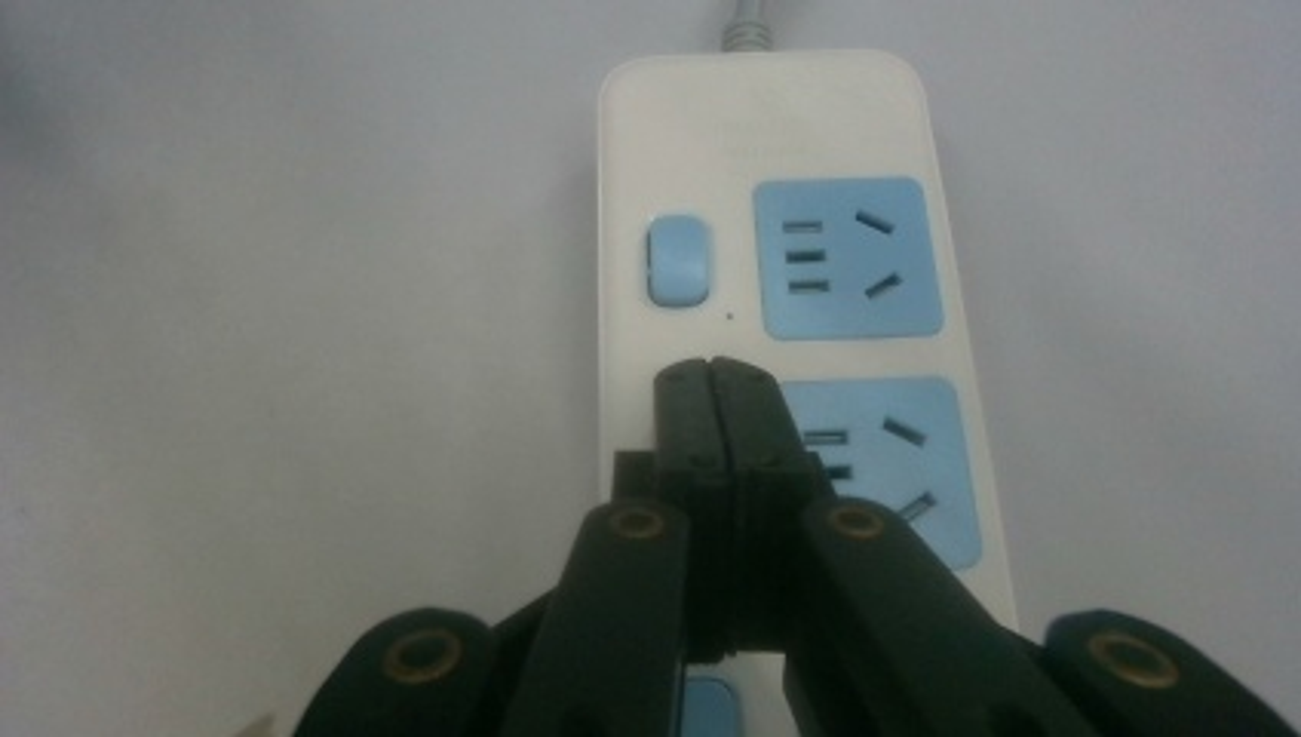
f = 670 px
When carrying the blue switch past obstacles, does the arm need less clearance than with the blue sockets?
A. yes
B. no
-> A
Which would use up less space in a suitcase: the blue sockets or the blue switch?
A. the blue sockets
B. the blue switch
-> B
